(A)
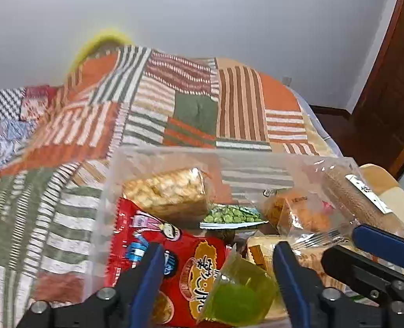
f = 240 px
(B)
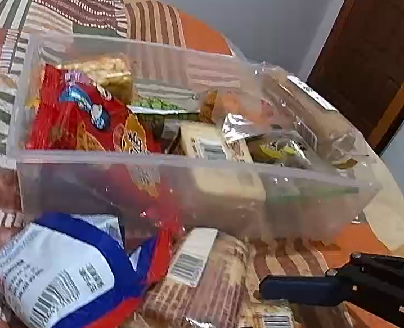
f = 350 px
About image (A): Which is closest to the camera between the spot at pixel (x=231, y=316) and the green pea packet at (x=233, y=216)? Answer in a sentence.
Measured from the camera, the closer of the spot at pixel (x=231, y=316) and the green pea packet at (x=233, y=216) is the spot at pixel (x=231, y=316).
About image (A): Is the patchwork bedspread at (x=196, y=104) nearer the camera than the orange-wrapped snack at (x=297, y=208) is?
No
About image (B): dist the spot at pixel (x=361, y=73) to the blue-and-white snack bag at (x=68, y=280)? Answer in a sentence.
The distance of the spot at pixel (x=361, y=73) from the blue-and-white snack bag at (x=68, y=280) is about 88.8in.
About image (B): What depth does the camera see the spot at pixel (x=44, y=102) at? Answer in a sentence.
The distance from the camera to the spot at pixel (x=44, y=102) comes out to 7.2in.
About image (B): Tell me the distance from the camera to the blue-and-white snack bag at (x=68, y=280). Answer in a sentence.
The camera sees the blue-and-white snack bag at (x=68, y=280) at a depth of 4.4in.
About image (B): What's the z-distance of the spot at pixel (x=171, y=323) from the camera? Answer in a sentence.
The spot at pixel (x=171, y=323) has a depth from the camera of 4.6in.
